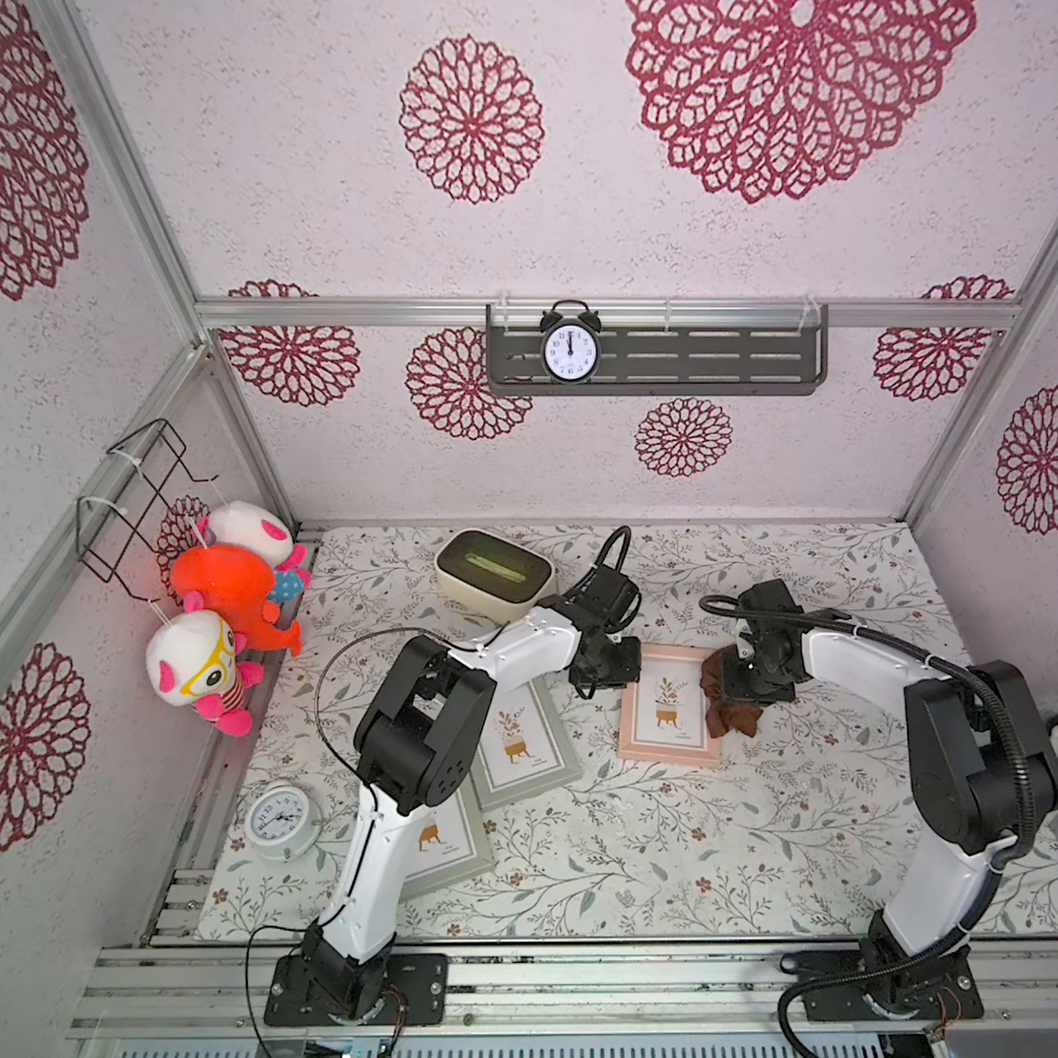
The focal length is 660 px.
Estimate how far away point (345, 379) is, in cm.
104.8
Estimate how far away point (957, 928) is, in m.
0.60
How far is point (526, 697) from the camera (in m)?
0.99
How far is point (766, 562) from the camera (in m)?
1.18
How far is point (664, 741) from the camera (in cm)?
94.7
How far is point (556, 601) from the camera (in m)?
0.78
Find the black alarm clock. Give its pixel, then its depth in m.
(570, 331), 0.907 m
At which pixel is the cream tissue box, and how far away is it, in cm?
(479, 575), 107.9 cm
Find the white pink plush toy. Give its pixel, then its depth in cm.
(249, 526), 95.8 cm
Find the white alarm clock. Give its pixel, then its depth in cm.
(284, 820), 84.8 cm
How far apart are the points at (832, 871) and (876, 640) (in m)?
0.37
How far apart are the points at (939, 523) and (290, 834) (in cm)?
118.9
